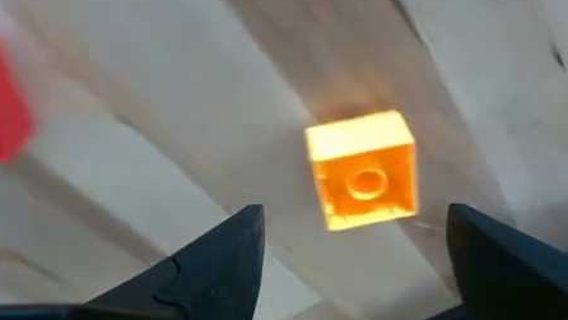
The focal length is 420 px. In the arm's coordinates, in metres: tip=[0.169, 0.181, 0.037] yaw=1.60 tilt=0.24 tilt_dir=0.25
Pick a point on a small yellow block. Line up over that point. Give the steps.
Small yellow block: pixel (363, 170)
Going straight down, the gripper lands at: (350, 162)
Error right in the picture: about 0.005 m
Error up in the picture: about -0.004 m
Picture right, in the arm's axes = (cos(yaw), sin(yaw)) = (cos(1.60), sin(1.60)) = (-0.029, 1.000)
Picture up, in the arm's axes = (-sin(yaw), cos(yaw)) = (-1.000, -0.029)
Move = error right * picture right + error up * picture up = 0.005 * (-0.029, 1.000) + (-0.004) * (-1.000, -0.029) = (0.004, 0.005) m
Goal = tip + move = (0.169, 0.181) + (0.004, 0.005) = (0.173, 0.186) m
Distance to move = sqrt(0.004^2 + 0.005^2) = 0.006 m
Lined up to begin with (within 0.02 m)? 0.006 < 0.02, so yes
